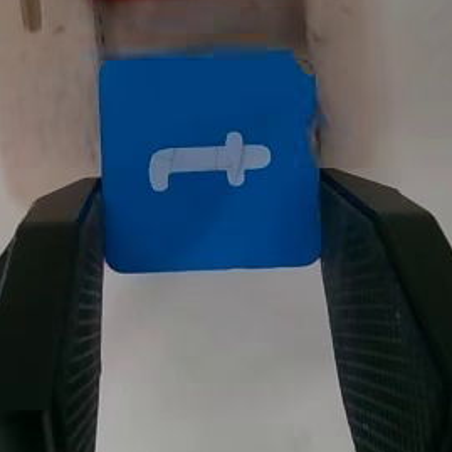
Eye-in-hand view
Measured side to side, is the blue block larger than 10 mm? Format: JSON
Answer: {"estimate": true}
